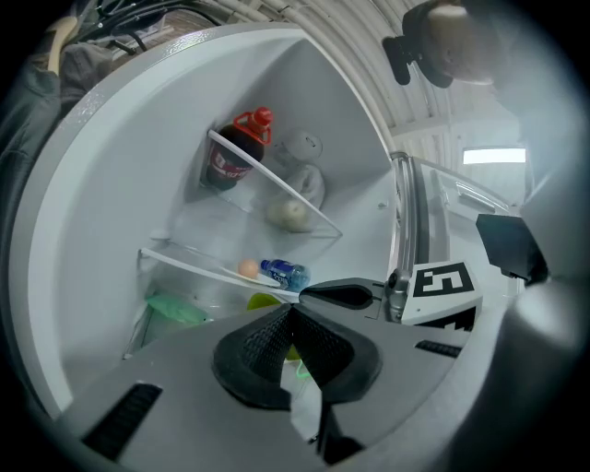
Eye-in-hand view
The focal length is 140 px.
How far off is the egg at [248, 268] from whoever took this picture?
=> 264 mm
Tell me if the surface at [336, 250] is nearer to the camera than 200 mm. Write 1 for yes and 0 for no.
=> 0
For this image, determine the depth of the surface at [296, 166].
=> 466 mm
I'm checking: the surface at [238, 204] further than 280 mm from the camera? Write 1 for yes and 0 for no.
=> 1
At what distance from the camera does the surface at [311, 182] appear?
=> 445 mm
